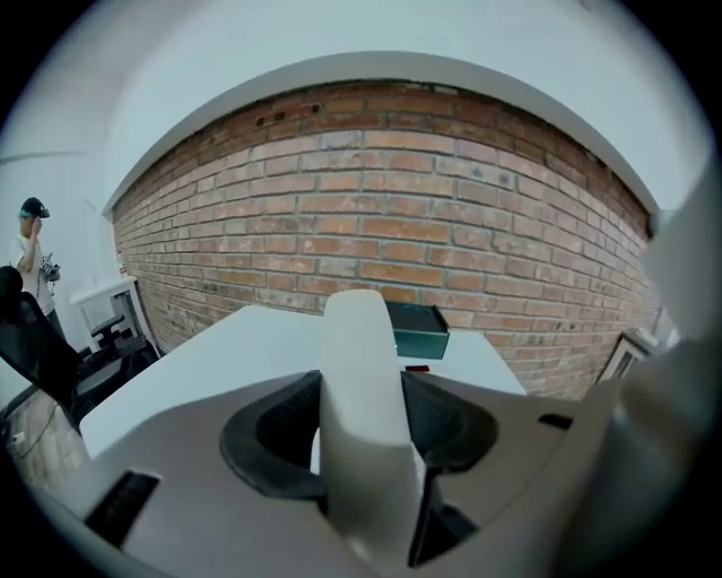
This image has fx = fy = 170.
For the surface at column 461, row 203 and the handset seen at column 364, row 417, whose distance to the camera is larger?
The surface at column 461, row 203

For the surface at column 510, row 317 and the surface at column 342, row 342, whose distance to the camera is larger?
The surface at column 510, row 317

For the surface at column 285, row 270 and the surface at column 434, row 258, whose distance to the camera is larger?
The surface at column 285, row 270

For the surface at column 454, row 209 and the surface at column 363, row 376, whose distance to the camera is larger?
The surface at column 454, row 209

